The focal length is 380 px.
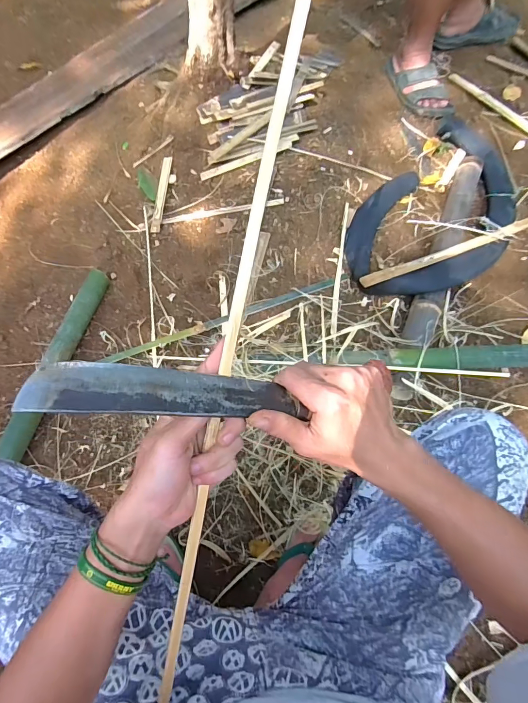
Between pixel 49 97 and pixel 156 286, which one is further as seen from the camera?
pixel 49 97

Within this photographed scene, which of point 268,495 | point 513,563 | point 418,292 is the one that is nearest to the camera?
point 513,563

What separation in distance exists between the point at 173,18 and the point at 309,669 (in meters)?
1.961

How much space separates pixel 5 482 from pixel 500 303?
42.23 inches

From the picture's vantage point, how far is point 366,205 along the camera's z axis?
3.481 feet

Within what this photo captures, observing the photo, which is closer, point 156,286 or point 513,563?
point 513,563

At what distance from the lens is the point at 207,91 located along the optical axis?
1.104 meters

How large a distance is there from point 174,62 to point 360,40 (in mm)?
656

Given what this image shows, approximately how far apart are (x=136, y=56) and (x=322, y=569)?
1614mm

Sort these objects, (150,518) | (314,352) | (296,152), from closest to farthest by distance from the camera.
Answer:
(150,518) < (314,352) < (296,152)

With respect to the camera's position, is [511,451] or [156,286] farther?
[156,286]

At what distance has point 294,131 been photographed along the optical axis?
3.588 feet

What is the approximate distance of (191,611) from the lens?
1.482 feet

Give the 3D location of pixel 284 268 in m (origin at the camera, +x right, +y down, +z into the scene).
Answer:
(0.042, -0.205, 0.986)

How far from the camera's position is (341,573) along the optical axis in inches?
18.07

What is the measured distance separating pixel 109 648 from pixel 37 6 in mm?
2321

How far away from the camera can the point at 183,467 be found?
0.291 meters

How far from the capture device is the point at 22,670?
0.875 ft

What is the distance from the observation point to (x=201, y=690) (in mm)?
383

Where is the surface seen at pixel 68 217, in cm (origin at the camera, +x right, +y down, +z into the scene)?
(-56.5, -37.8, 103.9)

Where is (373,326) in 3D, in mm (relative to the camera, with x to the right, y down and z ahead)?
(250, -54, 944)

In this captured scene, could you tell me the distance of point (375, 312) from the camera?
0.957 meters

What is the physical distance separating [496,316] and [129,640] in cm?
99.0
